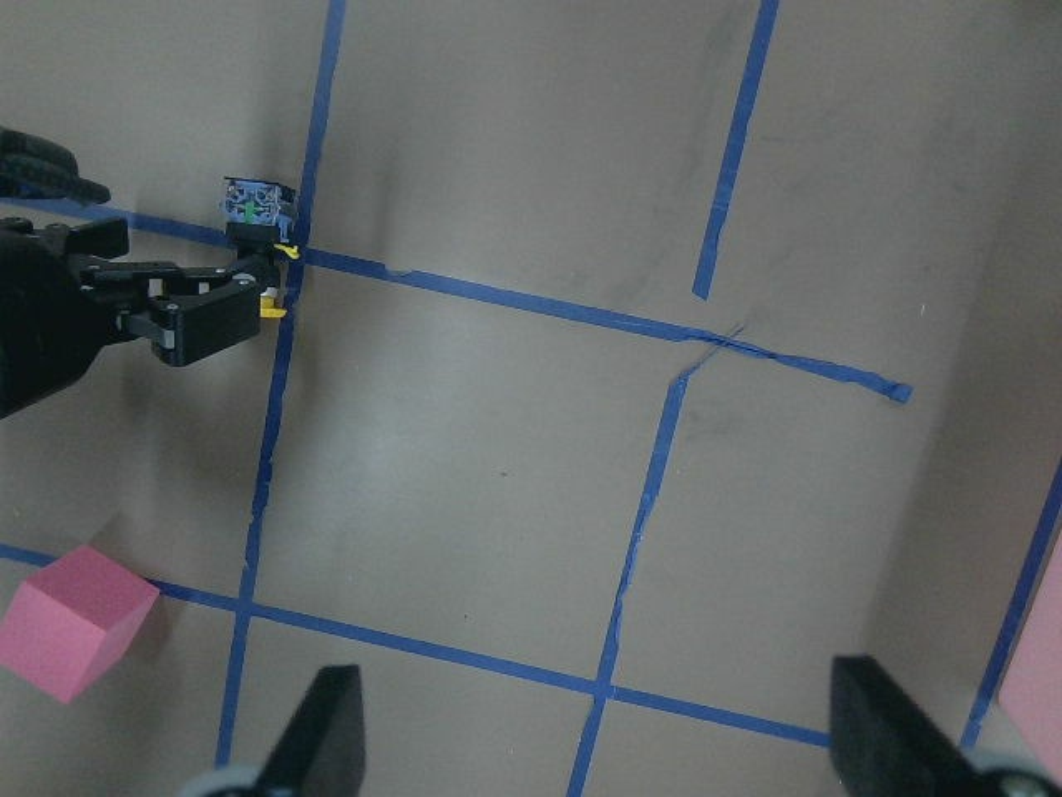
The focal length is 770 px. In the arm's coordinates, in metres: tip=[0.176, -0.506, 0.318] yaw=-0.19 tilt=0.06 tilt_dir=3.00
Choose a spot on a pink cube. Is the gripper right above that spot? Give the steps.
Pink cube: at (75, 615)
Going straight down, the gripper lands at: (591, 438)
Offset right in the image ≈ -0.313 m
Offset up in the image ≈ -0.096 m
Image right, in the arm's axes = (cos(yaw), sin(yaw)) = (cos(-0.19), sin(-0.19)) = (0.982, -0.189)
Image up, in the arm's axes = (-sin(yaw), cos(yaw)) = (0.189, 0.982)
Move = offset right × image right + offset up × image up = -0.313 × (0.982, -0.189) + (-0.096) × (0.189, 0.982) = (-0.326, -0.035) m
New position = tip + move = (0.176, -0.506) + (-0.326, -0.035) = (-0.150, -0.541) m
Distance to move = √((-0.326)² + (-0.035)²) = 0.328 m
Lined up (within 0.02 m)? 0.328 ≥ 0.02, so no
